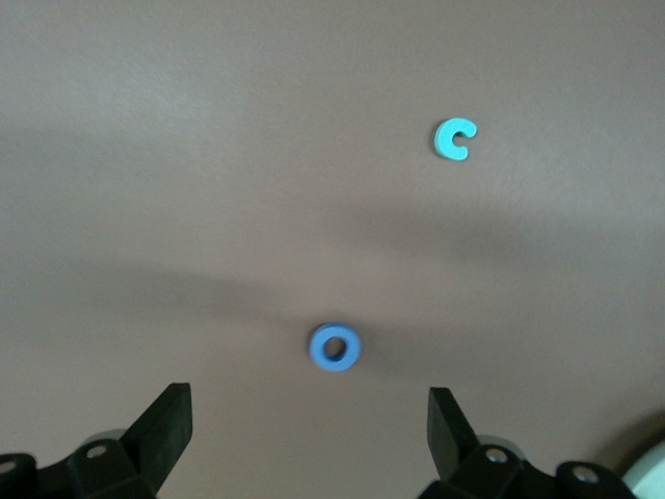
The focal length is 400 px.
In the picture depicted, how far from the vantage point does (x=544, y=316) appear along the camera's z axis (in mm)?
280

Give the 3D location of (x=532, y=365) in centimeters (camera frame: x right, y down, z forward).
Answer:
(14.1, 8.0, 28.7)

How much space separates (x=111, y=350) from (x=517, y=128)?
30.7 centimetres

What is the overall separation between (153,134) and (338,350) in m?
0.184

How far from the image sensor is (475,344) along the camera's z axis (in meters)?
0.282

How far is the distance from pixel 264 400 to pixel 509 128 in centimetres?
24.6

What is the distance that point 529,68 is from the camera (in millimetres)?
244

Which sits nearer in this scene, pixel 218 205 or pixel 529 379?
pixel 218 205

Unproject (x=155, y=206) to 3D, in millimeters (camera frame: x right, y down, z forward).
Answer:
(-115, -30, 255)

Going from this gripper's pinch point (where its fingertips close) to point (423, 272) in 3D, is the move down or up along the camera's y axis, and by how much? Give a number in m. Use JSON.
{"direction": "up", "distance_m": 0.050}

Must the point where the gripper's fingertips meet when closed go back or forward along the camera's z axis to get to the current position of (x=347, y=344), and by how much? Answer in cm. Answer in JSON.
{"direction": "forward", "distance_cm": 10.8}

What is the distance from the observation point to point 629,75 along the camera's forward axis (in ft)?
0.811

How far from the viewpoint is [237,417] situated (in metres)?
0.289

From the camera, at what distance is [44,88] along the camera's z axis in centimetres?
23.8

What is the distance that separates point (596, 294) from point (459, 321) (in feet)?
0.320

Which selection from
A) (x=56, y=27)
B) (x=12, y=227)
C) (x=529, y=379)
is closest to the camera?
(x=56, y=27)

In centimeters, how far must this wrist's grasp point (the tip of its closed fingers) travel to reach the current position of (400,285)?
12.7

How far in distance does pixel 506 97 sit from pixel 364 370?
0.662 ft

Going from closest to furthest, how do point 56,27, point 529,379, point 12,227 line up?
point 56,27 → point 12,227 → point 529,379

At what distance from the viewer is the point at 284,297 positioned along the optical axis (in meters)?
0.271

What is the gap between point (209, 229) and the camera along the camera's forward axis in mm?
259

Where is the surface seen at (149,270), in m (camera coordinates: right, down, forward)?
(-0.123, 0.011, 0.264)

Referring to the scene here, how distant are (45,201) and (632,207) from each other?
38.1 cm

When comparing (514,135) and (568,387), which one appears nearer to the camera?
(514,135)

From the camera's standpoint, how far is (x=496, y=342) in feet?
0.927

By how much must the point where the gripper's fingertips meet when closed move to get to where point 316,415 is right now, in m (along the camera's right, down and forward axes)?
(-0.004, 0.054, 0.126)
